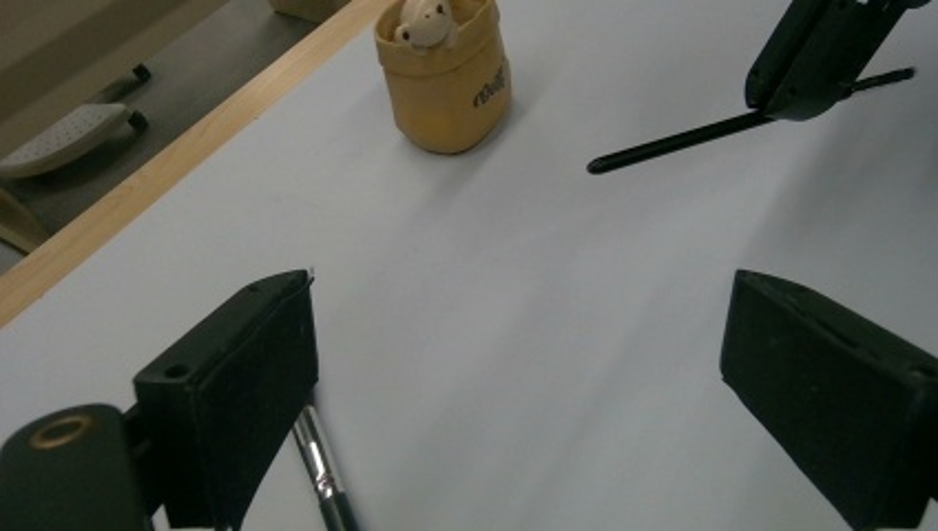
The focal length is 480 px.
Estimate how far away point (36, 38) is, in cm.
107.1
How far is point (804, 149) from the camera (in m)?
0.263
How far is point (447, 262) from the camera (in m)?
0.276
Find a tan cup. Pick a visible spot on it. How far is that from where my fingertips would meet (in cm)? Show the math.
Where the fingertips would meet: pixel (510, 297), depth: about 11.4 cm
Tan cup: pixel (447, 82), depth: about 28.1 cm
Ahead = object depth - fingertip depth = 28.1 - 11.4 = 16.7 cm
Right of the fingertips: about -2.2 cm
Down from the fingertips: about -11.4 cm
Straight-line distance = sqrt(ahead^2 + right^2 + down^2) = sqrt(16.7^2 + (-2.2)^2 + (-11.4)^2) = 20.3 cm
